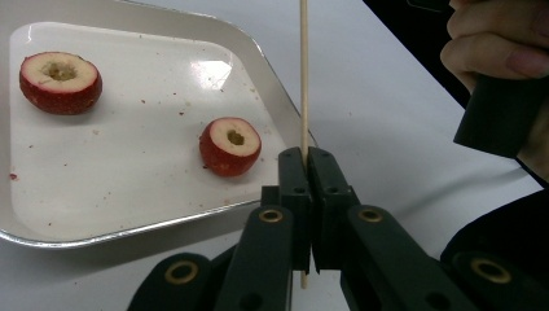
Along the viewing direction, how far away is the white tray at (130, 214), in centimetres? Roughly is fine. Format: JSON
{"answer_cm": 12}
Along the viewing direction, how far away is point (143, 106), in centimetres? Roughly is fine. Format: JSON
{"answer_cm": 15}
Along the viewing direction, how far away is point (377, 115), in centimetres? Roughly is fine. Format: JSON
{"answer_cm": 27}
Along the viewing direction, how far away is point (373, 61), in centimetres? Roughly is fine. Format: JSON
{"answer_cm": 35}
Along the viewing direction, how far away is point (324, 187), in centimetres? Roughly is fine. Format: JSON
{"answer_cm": 8}
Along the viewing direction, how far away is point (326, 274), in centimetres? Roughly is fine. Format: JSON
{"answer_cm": 14}
